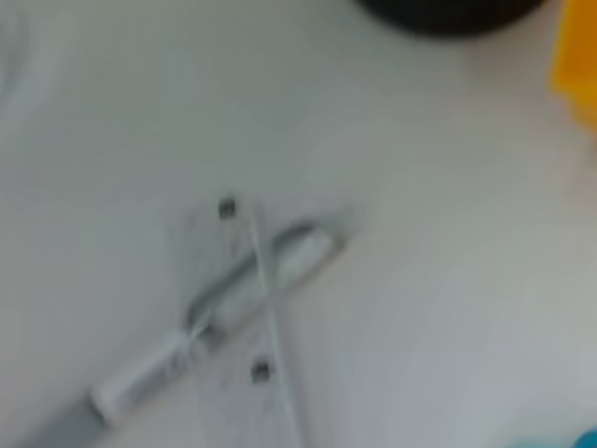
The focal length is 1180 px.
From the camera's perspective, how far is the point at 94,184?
37.9 cm

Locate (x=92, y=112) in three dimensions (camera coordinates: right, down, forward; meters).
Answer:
(-0.065, -0.036, 0.389)

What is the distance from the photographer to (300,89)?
372mm

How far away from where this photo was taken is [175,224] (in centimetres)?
36.6

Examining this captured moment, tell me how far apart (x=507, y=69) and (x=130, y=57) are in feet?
0.406

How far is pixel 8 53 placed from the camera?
0.395 m

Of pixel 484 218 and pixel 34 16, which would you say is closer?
pixel 484 218

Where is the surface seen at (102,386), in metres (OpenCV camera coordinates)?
(-0.054, 0.045, 0.342)

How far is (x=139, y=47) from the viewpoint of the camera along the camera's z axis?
39.3 centimetres

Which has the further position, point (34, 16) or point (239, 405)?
point (34, 16)

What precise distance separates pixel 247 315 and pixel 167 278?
0.031 meters

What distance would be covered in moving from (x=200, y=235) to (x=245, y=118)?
0.132 feet

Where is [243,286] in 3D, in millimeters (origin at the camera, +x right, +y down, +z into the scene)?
(-16, 18, 345)

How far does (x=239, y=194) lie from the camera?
36.4 centimetres

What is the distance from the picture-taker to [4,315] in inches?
14.56

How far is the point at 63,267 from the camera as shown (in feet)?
1.216

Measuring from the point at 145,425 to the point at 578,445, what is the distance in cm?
12.2

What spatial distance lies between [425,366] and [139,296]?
0.294 feet

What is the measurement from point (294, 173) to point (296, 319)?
47 mm

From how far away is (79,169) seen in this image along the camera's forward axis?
0.382 m

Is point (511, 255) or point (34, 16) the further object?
point (34, 16)
